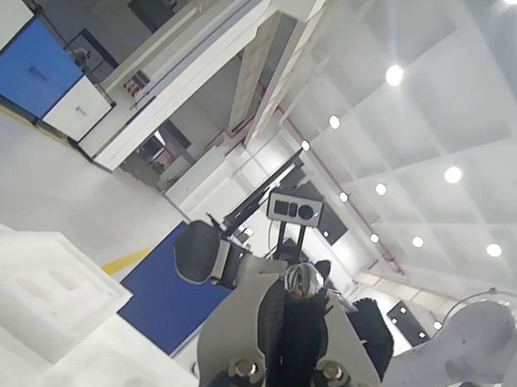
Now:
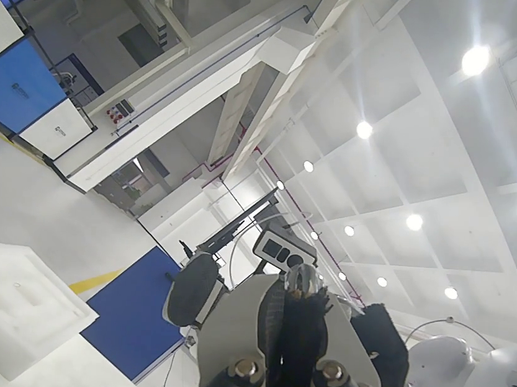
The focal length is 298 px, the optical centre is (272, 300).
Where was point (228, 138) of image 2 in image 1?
[248, 100]
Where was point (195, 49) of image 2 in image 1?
[206, 7]
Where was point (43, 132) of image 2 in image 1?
[64, 114]
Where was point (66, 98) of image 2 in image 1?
[83, 76]
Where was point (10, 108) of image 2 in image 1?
[30, 92]
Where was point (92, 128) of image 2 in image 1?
[111, 104]
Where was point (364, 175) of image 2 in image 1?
[396, 127]
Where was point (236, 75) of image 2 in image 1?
[251, 30]
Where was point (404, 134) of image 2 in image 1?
[440, 76]
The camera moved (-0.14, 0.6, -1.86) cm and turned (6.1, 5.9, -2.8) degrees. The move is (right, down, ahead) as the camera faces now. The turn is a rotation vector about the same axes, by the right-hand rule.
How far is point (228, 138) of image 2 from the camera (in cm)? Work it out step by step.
Match in image 1: (248, 100)
Lens distortion: too large to triangulate
Depth by eye ≈ 681.6 cm
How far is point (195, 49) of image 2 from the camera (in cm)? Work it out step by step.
Match in image 1: (206, 7)
Lens distortion: too large to triangulate
Depth by eye ≈ 384.0 cm
